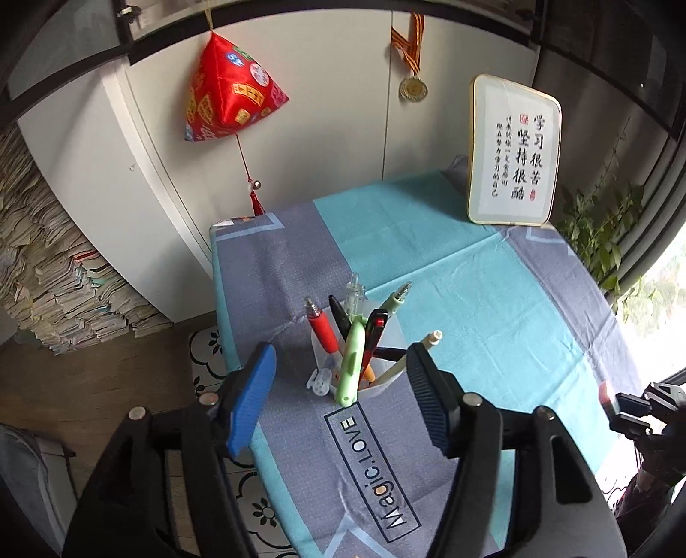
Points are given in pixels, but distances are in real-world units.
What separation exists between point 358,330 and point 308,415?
0.128m

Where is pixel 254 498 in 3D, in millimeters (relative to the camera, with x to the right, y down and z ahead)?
(-263, 632, 534)

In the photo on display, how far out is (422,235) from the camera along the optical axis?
1.208ft

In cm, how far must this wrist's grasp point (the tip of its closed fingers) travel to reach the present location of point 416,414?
16.9

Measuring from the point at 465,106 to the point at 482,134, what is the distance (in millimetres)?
382

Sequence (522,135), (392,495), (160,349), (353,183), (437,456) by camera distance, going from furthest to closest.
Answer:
(160,349) → (353,183) → (522,135) → (437,456) → (392,495)

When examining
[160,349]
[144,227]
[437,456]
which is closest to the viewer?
[437,456]

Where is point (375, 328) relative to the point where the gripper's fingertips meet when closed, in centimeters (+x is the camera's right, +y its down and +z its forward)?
(2.2, -0.2, 5.0)

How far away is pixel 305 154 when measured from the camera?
0.548 meters

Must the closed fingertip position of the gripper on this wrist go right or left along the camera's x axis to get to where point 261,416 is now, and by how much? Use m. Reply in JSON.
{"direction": "left", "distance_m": 0.086}

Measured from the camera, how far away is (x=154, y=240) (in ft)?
1.616

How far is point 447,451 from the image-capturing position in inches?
2.47

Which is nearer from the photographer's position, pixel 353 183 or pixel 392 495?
pixel 392 495

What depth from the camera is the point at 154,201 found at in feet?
1.372

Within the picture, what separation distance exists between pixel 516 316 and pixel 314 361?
0.264m

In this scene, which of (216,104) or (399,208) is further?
(399,208)

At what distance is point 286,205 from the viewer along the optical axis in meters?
0.651

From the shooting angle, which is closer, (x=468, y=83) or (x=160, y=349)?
(x=468, y=83)

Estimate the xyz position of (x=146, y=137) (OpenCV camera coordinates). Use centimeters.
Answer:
(-39.2, -28.3, 35.0)

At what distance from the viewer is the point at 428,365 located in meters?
0.092

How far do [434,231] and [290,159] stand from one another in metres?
0.371

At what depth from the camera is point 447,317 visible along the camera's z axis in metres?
0.299

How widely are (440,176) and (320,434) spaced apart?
0.461 metres

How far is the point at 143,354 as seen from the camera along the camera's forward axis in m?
0.773

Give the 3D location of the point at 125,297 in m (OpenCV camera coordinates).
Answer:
(-0.745, 0.058, 0.663)

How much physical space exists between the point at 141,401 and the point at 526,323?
1.129 m

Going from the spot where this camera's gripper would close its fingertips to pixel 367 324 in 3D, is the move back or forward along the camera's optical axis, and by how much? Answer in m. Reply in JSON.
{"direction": "forward", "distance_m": 0.055}
